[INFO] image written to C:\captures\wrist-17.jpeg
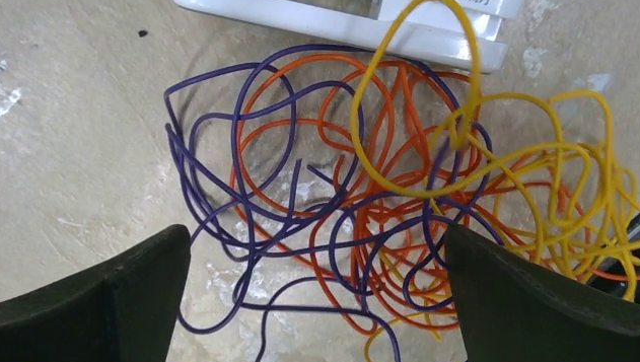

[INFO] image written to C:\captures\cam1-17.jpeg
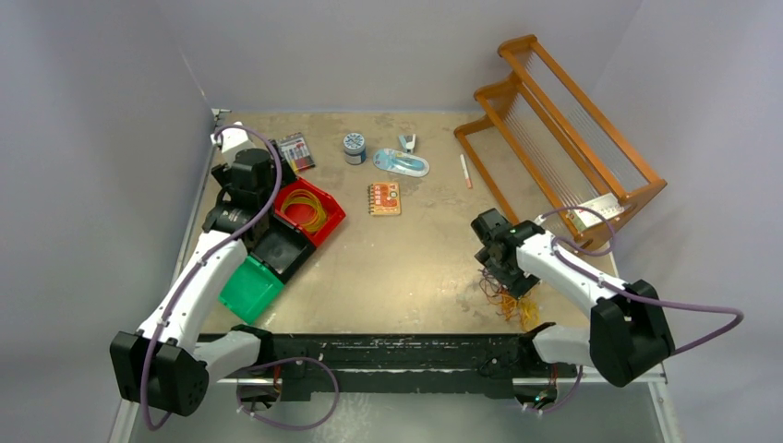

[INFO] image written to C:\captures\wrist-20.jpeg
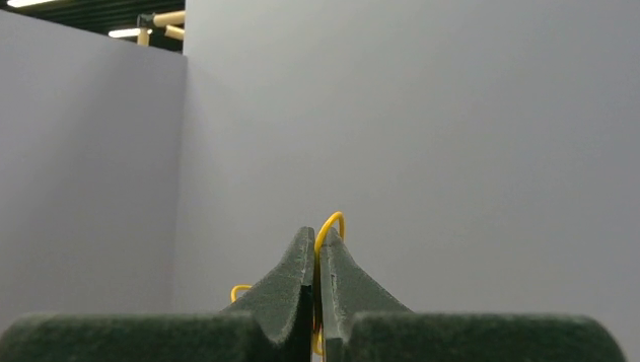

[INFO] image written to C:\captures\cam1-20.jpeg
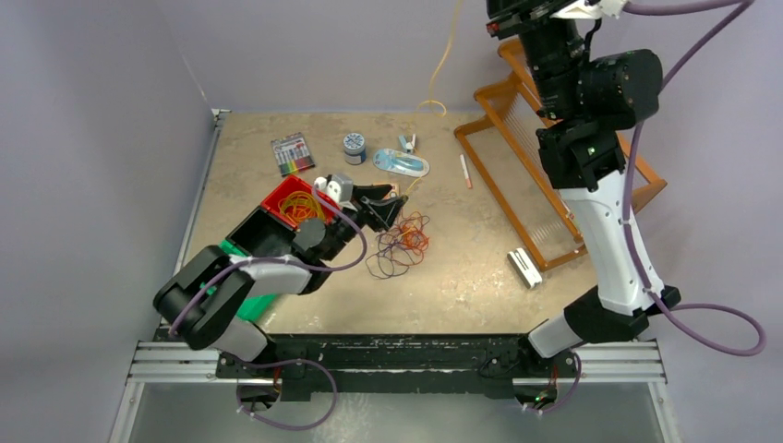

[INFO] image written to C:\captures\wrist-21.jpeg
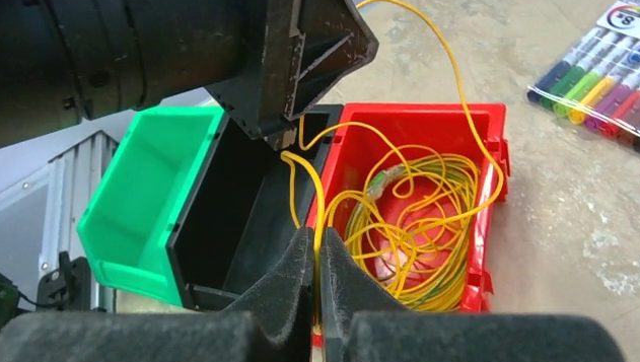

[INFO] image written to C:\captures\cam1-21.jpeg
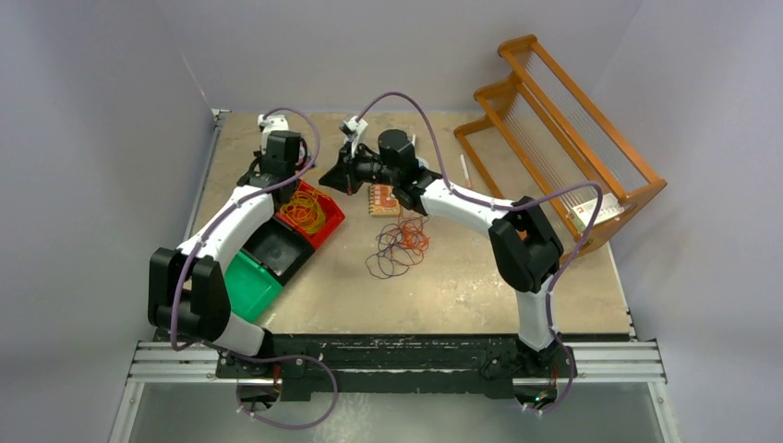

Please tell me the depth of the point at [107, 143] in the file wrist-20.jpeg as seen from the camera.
80.8 centimeters
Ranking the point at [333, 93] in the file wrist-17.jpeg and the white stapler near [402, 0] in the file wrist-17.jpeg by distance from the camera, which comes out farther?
the point at [333, 93] in the file wrist-17.jpeg
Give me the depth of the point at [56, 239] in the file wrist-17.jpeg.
18.8 centimeters
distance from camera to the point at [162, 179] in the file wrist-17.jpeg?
17.8 centimeters
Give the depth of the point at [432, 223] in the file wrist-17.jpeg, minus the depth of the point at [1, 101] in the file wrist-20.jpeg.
-48.8 centimeters
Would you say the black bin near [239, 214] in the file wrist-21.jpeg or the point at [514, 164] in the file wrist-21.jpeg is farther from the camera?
the black bin near [239, 214] in the file wrist-21.jpeg
